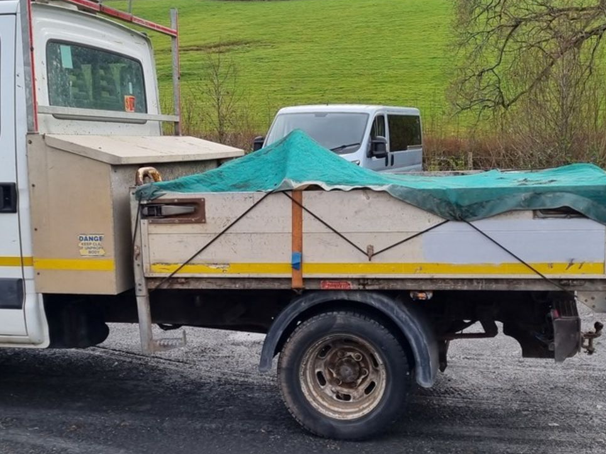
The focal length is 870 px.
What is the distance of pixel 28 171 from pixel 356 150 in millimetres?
8525

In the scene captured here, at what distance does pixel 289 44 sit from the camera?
4463 cm

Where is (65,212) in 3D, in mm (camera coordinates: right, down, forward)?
(-1385, -81, 5092)

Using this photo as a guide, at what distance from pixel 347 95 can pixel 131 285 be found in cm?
2876

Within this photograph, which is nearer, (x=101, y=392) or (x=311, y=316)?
(x=311, y=316)

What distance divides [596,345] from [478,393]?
70.1 inches

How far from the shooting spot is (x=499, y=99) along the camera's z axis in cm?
2188

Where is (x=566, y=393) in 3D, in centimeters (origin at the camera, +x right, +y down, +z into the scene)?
(186, 117, 610)

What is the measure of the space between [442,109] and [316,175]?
71.8ft

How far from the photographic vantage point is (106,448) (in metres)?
5.01

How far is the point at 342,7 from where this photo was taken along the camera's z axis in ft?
171

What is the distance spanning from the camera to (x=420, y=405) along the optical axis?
5.81m

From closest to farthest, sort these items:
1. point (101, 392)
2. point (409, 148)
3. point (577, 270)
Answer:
point (577, 270) → point (101, 392) → point (409, 148)

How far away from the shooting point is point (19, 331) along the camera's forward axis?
530 cm

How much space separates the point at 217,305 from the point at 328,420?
1032 mm

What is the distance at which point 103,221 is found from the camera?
504cm

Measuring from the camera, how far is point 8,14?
521 cm

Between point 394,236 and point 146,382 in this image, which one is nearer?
point 394,236

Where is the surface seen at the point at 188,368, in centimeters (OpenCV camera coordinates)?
(-90, 111, 682)

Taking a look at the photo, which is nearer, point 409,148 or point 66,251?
point 66,251

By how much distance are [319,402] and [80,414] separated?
64.7 inches

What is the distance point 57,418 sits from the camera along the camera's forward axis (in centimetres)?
556

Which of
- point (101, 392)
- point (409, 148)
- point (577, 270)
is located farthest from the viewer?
point (409, 148)
